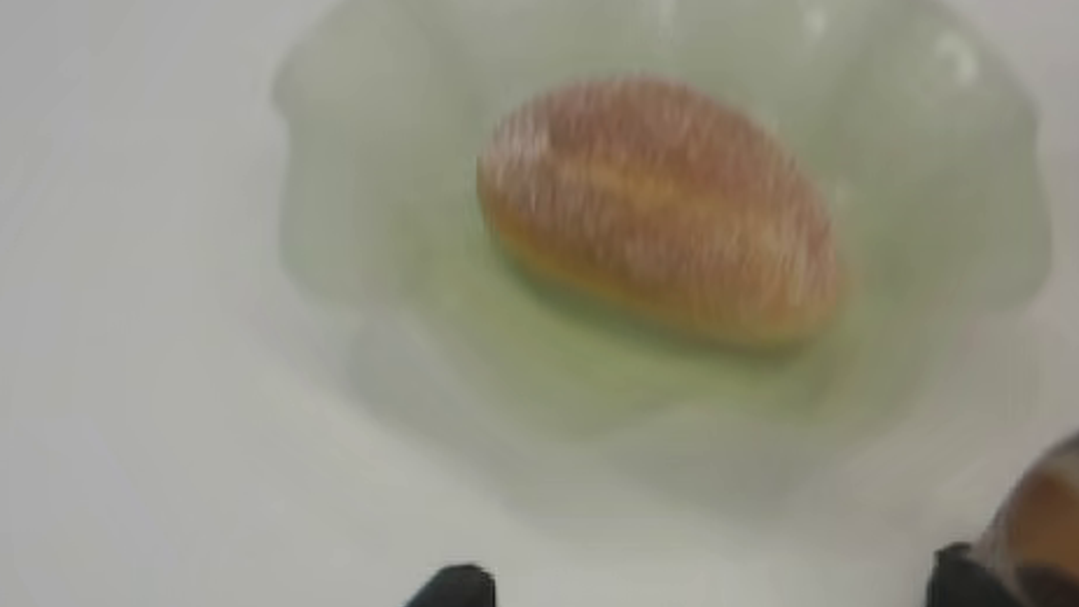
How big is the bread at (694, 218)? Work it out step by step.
Real span ≈ 10.4 cm
Edges: (496, 132), (839, 281)
Span in the image = √((839 - 496)² + (281 - 132)²) = 374 px
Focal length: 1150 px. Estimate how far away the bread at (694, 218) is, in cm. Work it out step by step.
Depth = focal length × real span / span in the image = 1150 × 10.4 / 374 = 32.0 cm
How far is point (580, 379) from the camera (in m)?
0.331
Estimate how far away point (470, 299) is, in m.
0.340
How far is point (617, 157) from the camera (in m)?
0.300
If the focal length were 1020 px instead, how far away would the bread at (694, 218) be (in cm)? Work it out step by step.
Depth = focal length × real span / span in the image = 1020 × 10.4 / 374 = 28.4 cm
